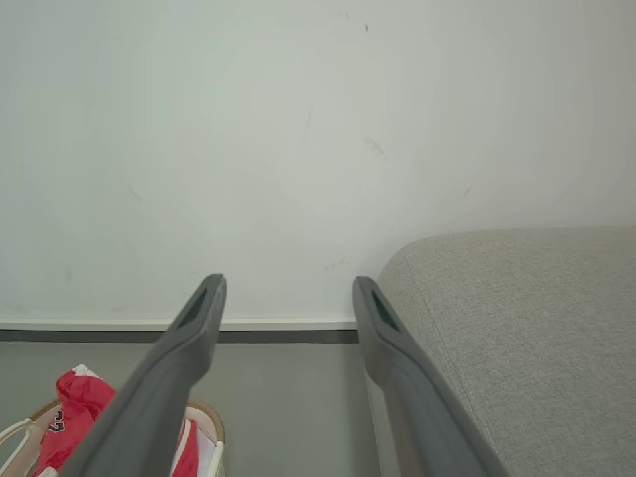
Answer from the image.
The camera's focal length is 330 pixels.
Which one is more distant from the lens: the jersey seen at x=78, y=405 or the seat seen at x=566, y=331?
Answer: jersey
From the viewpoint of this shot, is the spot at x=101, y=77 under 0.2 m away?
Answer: nope
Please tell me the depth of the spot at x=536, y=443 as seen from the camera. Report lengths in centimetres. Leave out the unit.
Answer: 21
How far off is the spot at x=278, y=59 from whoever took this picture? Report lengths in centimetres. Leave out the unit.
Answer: 49
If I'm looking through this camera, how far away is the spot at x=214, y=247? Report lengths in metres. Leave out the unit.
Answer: 0.63
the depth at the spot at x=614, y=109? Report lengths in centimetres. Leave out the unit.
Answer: 52
